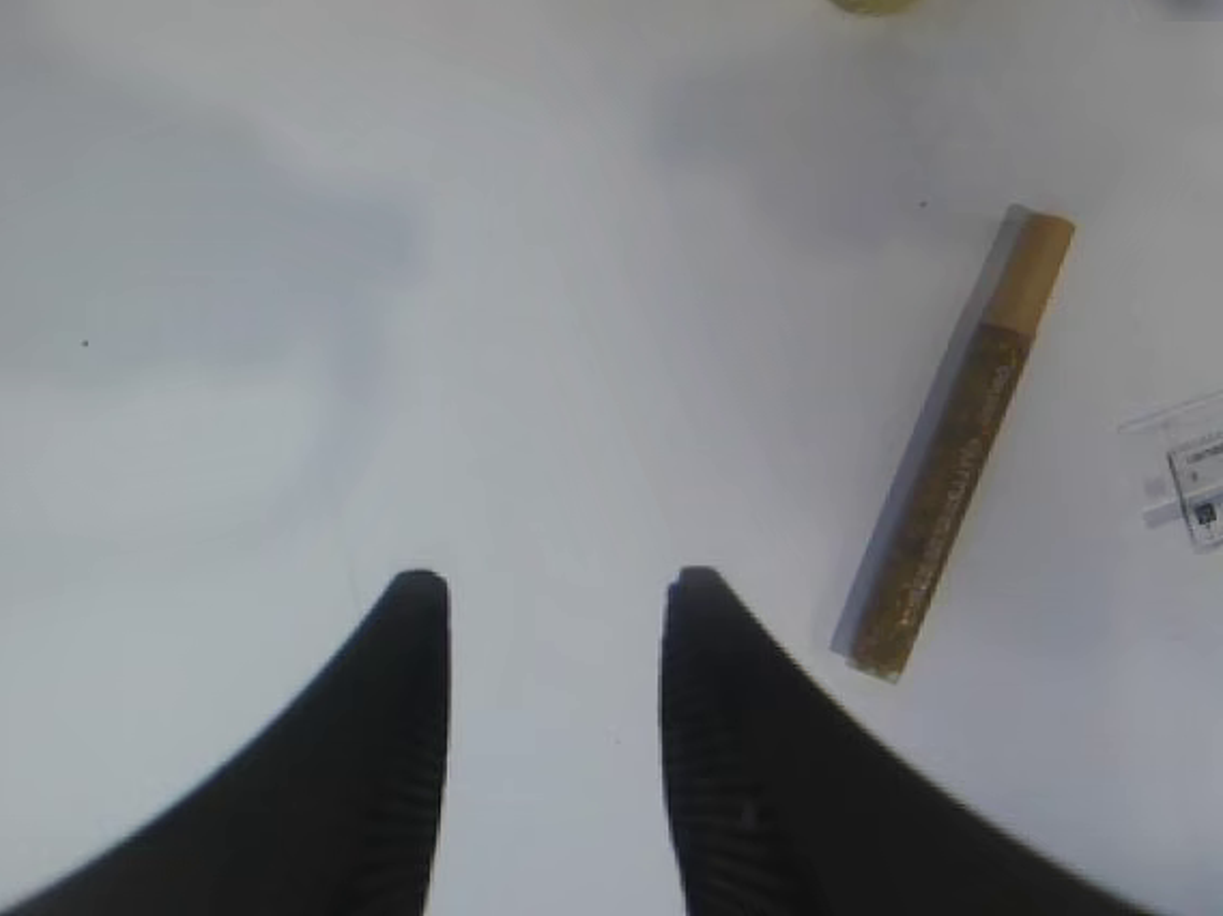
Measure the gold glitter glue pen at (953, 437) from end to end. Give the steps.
True span: about 12.9 cm
Edges: (862, 670), (1041, 216)
Apparent span = sqrt((1041 - 862)^2 + (670 - 216)^2) = 488 px
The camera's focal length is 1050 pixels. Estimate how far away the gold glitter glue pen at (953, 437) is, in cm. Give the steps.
Depth = focal length * true span / apparent span = 1050 * 12.9 / 488 = 27.8 cm
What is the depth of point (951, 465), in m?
0.280
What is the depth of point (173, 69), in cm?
27.1
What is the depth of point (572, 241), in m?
0.280
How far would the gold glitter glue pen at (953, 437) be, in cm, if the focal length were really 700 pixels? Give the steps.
Depth = focal length * true span / apparent span = 700 * 12.9 / 488 = 18.5 cm
